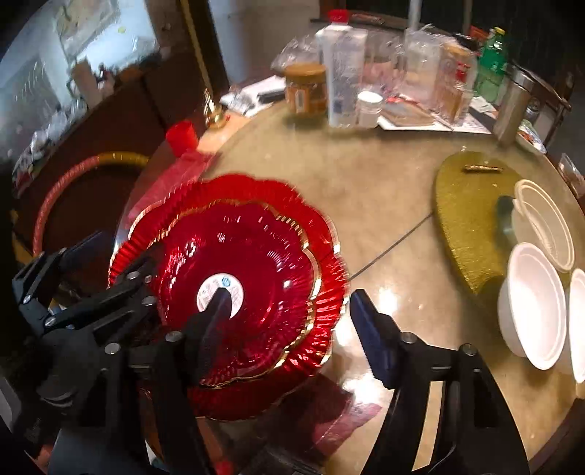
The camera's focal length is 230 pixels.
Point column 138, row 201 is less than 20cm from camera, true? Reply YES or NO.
NO
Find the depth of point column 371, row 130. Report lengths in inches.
13.5in
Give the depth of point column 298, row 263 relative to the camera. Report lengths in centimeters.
17.1cm
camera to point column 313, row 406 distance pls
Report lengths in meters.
0.149m
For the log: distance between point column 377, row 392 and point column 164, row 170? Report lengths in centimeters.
44.5cm
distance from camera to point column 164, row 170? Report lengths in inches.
13.7in
